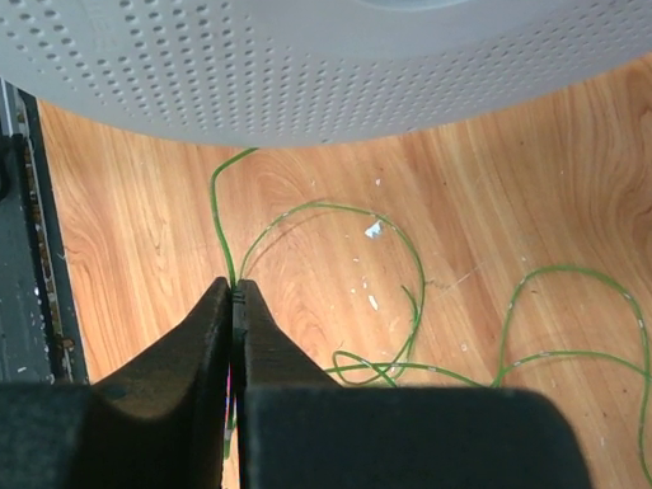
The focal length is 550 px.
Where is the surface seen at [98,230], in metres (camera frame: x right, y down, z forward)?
(-0.168, -0.010, 0.386)

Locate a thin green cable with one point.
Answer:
[215,207]

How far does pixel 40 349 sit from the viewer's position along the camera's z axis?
1.280ft

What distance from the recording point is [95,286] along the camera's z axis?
0.381 m

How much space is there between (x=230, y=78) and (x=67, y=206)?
0.321 meters

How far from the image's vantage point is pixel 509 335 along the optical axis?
0.302m

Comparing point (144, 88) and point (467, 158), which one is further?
point (467, 158)

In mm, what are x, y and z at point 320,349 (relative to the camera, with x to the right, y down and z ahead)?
(-4, 62, 330)

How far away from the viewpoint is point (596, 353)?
0.290 m

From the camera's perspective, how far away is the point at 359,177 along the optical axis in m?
0.333

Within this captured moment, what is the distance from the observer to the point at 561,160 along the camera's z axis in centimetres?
30.2

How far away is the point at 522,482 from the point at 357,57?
4.54 inches

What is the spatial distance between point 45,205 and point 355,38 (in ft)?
1.201

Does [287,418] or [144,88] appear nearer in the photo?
[287,418]

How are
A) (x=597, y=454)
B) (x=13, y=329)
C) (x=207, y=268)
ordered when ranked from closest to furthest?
(x=597, y=454) < (x=207, y=268) < (x=13, y=329)

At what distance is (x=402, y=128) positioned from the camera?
18.2cm

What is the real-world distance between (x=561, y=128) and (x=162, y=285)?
260mm

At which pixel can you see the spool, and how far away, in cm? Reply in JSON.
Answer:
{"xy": [234, 22], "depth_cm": 10.6}

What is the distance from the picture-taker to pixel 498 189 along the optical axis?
0.310 meters
